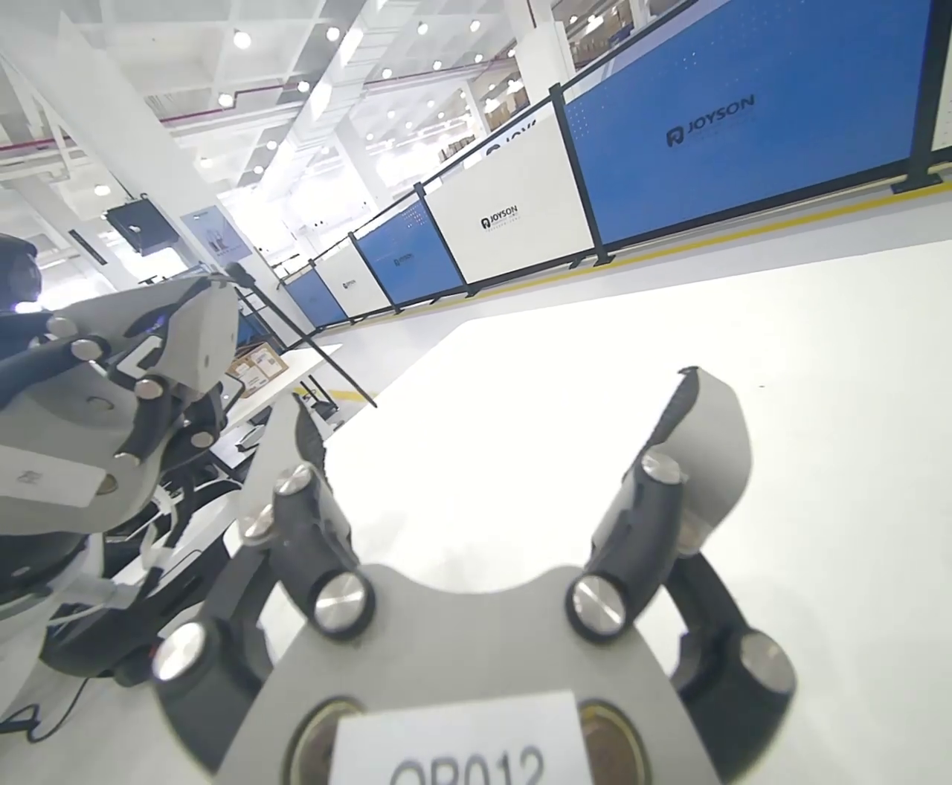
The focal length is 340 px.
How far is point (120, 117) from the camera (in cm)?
239.6
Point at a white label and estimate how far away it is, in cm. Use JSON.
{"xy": [526, 740], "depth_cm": 4.4}
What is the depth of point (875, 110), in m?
1.24
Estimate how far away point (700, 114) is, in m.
1.56
